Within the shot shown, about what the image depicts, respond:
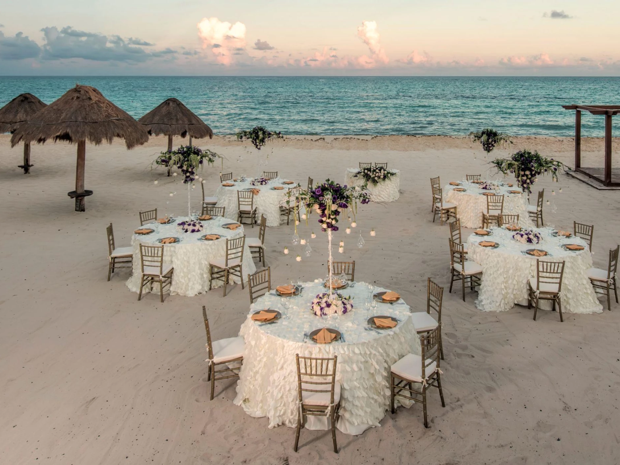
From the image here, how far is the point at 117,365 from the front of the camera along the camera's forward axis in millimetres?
7465

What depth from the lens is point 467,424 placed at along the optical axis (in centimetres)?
602

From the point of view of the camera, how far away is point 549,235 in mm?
10275

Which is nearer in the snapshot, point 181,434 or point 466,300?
point 181,434

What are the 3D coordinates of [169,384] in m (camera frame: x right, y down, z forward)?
(-1.96, 2.12, 6.99)

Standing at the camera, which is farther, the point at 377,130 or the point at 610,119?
the point at 377,130

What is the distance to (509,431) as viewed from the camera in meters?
5.89

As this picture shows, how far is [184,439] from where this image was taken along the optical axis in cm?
588

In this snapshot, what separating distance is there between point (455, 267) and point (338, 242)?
13.4 ft

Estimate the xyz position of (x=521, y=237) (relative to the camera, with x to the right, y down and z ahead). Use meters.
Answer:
(4.24, 0.11, 9.87)

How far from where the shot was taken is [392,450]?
5616mm

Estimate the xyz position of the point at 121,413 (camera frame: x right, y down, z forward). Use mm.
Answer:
(-2386, 2294, 6359)

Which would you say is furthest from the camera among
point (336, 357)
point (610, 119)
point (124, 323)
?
point (610, 119)

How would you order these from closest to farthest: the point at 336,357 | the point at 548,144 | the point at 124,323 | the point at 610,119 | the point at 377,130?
1. the point at 336,357
2. the point at 124,323
3. the point at 610,119
4. the point at 548,144
5. the point at 377,130

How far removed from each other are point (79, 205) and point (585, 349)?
47.2ft

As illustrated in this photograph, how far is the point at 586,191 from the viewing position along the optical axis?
1834cm

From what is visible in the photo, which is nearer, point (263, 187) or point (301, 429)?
point (301, 429)

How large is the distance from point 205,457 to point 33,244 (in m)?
9.56

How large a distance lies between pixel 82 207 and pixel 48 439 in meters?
11.2

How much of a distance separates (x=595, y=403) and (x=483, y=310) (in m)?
2.99

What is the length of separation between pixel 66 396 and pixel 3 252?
7059mm

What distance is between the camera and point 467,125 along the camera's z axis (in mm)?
47682

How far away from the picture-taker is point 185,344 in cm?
809
